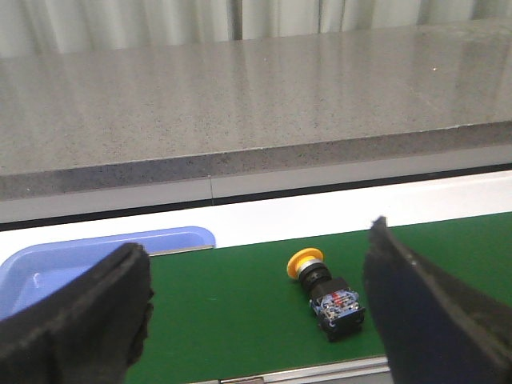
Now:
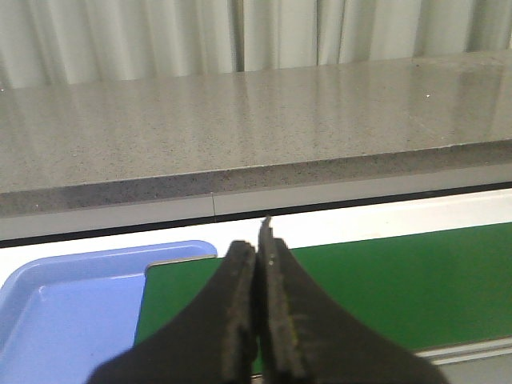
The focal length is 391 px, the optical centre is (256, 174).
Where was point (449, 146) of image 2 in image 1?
[456, 127]
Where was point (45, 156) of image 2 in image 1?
[35, 136]
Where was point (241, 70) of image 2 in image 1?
[238, 38]
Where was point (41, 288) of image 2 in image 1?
[35, 275]
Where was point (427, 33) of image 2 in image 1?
out of view
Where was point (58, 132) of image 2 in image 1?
[48, 108]
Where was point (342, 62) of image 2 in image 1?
[344, 29]
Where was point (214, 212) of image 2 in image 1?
[212, 195]
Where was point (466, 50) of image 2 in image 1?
[473, 17]
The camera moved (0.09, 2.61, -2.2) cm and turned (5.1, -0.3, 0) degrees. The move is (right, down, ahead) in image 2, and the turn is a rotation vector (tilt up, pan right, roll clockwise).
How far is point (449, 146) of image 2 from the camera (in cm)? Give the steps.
Same point in image 1: (456, 127)
Lens distortion: small
Corrected for the turn = (456, 127) rotated by (-5.1, 0.3, 0) degrees = (457, 162)
Parallax in y = 162 - 146 = 16 px
Pixels from centre = 162 - 174 = -12 px
Depth = (focal length · move down - pixels from centre · move ahead) / parallax = (391 · 2.61 - (-12) · (-2.2)) / 16 = (1020.51 - 26.4) / 16 = 994.11 / 16 = 62.1 cm
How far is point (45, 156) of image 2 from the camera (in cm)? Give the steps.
Same point in image 1: (35, 136)
Lens distortion: small
Corrected for the turn = (35, 136) rotated by (-5.1, 0.3, 0) degrees = (39, 171)
Parallax in y = 171 - 156 = 15 px
Pixels from centre = 171 - 174 = -3 px
Depth = (focal length · move down - pixels from centre · move ahead) / parallax = (391 · 2.61 - (-3) · (-2.2)) / 15 = (1020.51 - 6.6) / 15 = 1013.91 / 15 = 67.6 cm
